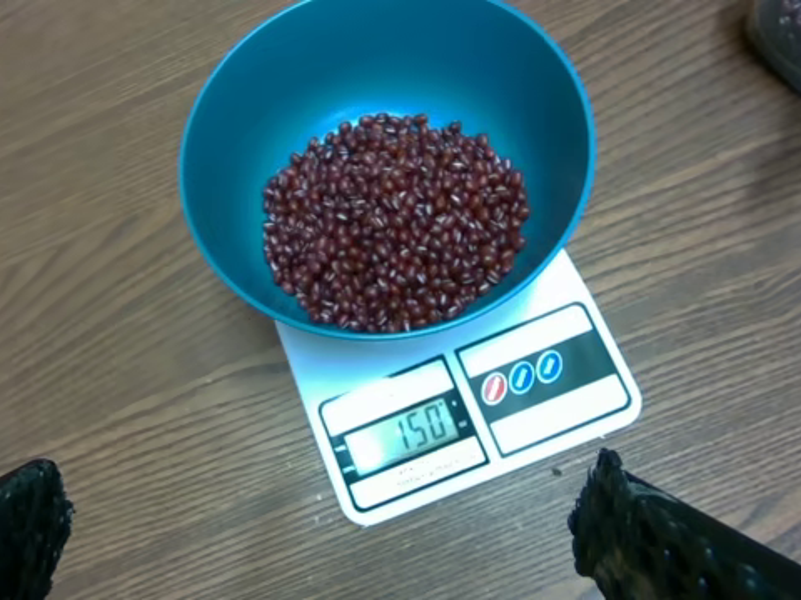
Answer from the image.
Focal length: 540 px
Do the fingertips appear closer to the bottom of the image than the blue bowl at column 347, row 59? Yes.
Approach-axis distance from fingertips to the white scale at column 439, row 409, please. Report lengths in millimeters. 144 millimeters forward.
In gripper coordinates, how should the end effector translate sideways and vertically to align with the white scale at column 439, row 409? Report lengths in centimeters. It's 5.3 centimeters right and 9.1 centimeters down.
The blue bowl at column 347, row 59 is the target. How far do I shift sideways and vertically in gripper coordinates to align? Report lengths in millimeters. It's 8 millimeters right and 62 millimeters up.
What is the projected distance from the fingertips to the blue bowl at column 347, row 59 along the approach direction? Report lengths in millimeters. 230 millimeters more.
